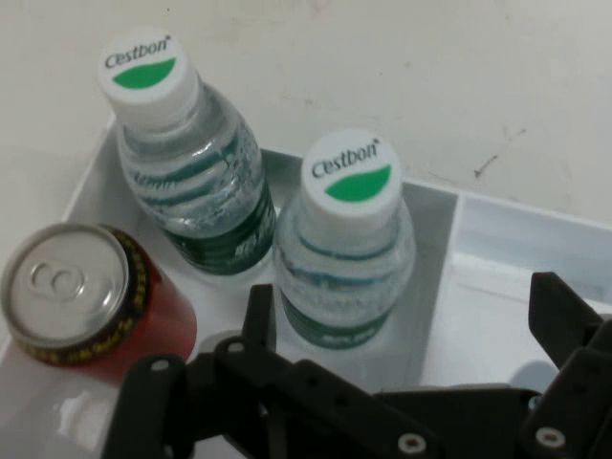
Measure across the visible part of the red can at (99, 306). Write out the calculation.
Real size ≈ 5.9 cm
Edges: (80, 369), (122, 232)
Apparent size = √((122 - 80)² + (369 - 232)²) = 143 px
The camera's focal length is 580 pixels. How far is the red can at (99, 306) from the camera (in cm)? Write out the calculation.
Distance from the camera = focal length · real size / apparent size = 580 · 5.9 / 143 = 23.9 cm
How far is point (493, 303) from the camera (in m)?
0.340
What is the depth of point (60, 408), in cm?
32.0
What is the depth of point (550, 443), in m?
0.092
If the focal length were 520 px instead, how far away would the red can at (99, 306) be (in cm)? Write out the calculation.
Distance from the camera = focal length · real size / apparent size = 520 · 5.9 / 143 = 21.5 cm
